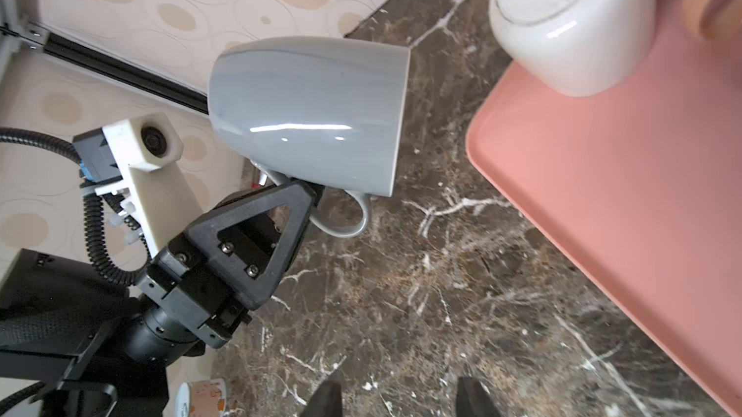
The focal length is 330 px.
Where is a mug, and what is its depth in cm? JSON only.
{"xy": [306, 96], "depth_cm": 16.5}
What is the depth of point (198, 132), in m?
0.805
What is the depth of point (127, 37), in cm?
63.6
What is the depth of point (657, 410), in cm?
19.5
